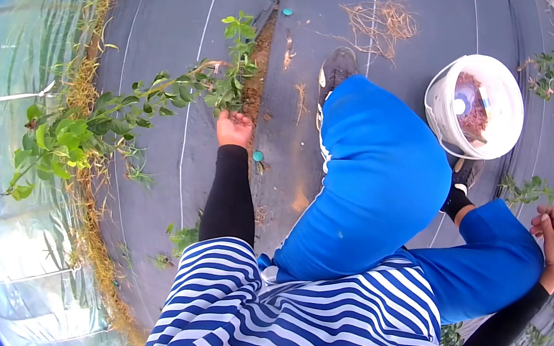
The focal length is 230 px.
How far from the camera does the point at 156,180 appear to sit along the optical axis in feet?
2.599

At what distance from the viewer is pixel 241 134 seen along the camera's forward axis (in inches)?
19.97

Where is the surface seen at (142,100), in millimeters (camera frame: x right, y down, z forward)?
(-283, -145, 395)

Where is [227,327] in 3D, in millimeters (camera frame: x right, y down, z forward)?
(-48, 145, 173)

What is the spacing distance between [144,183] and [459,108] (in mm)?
1046

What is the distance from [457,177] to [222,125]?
0.674 metres

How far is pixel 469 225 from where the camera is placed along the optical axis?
0.388 m

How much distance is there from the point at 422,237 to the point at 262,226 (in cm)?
57.2

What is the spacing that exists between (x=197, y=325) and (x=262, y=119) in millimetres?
584

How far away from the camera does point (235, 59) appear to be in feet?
1.398

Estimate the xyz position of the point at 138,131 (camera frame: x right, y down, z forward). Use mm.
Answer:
(-541, -151, 753)

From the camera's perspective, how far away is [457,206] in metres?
0.478

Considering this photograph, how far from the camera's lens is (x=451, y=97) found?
36.5cm

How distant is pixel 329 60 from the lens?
55.0 centimetres

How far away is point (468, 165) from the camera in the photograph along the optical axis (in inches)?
19.97

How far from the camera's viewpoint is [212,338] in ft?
0.506

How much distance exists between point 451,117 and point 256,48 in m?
0.571

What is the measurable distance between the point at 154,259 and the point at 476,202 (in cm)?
137.2
